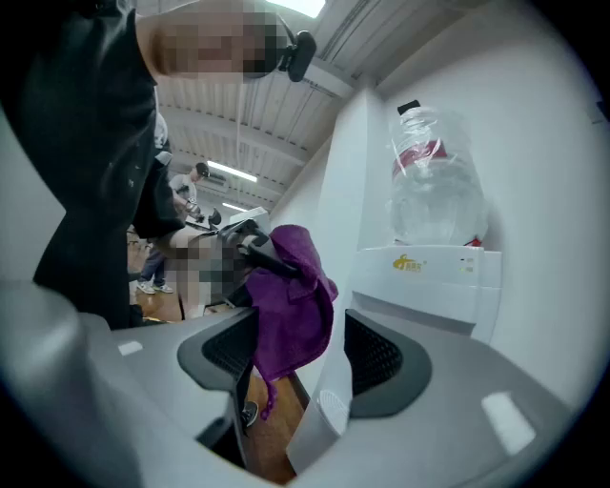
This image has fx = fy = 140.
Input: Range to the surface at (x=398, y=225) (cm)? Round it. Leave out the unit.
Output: 33
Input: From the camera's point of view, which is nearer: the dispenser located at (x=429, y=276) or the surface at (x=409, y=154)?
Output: dispenser located at (x=429, y=276)
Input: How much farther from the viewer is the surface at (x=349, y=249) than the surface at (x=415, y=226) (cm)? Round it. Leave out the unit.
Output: 39
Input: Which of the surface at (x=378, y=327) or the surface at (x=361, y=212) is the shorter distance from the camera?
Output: surface at (x=378, y=327)
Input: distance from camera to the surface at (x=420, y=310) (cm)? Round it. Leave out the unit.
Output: 18
